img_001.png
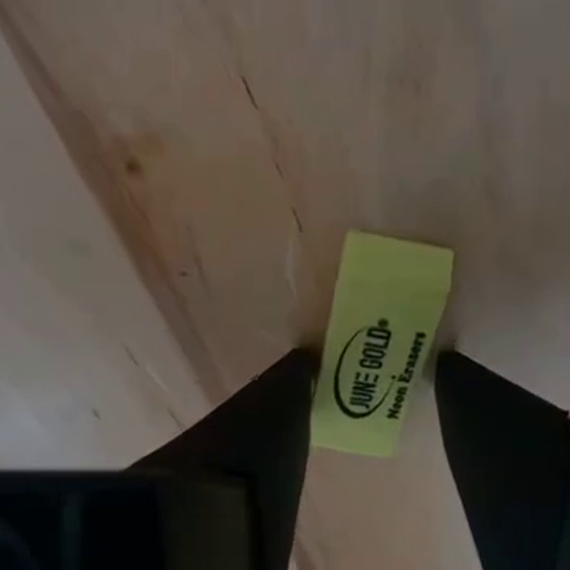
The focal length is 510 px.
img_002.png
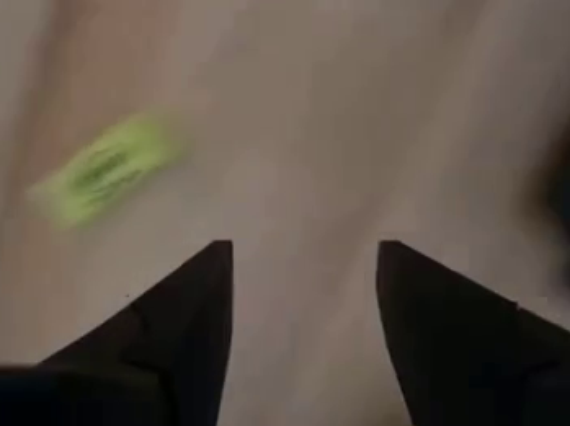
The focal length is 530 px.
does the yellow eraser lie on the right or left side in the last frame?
Left
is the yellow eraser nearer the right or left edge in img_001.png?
Right
